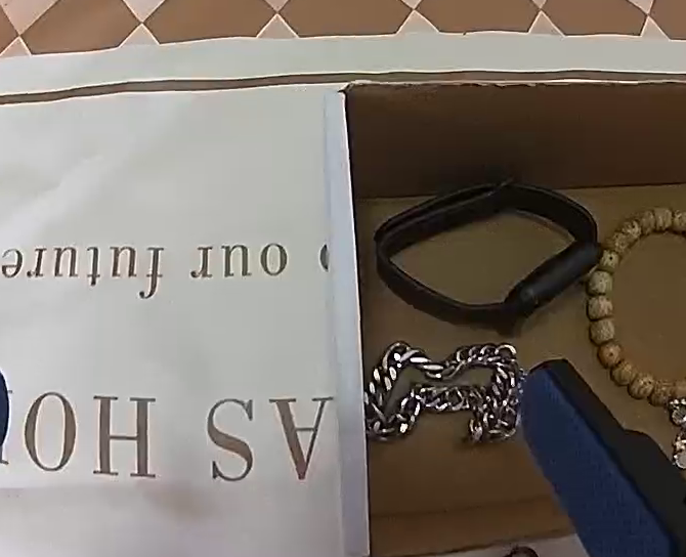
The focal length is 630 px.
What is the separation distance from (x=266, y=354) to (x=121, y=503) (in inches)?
2.90

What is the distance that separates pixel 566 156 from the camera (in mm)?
209

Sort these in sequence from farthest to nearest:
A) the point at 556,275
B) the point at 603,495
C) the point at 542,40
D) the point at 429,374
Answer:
the point at 542,40 → the point at 429,374 → the point at 556,275 → the point at 603,495

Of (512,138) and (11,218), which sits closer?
(512,138)

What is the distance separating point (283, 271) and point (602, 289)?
11.7 cm

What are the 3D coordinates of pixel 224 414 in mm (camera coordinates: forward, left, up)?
(210, 39, -47)

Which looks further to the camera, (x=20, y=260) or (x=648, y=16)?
(x=648, y=16)

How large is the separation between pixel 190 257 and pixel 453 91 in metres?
0.112

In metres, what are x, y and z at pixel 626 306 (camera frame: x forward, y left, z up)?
(0.224, -0.108, -0.014)

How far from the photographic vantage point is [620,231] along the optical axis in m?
0.226

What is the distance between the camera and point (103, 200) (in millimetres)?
228

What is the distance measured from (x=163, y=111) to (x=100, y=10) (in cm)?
6.7

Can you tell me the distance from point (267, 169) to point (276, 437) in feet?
0.325

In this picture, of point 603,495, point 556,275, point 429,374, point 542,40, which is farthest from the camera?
point 542,40

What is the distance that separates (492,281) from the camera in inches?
8.84

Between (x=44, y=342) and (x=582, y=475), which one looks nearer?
(x=582, y=475)

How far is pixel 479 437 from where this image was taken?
8.15 inches

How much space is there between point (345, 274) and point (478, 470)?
3.91 inches

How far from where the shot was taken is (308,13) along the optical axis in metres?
0.255

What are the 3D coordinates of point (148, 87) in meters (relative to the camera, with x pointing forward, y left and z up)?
(0.242, 0.080, 0.078)

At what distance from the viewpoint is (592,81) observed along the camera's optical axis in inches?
6.67

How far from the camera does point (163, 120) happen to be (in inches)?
9.37

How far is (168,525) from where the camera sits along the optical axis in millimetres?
198
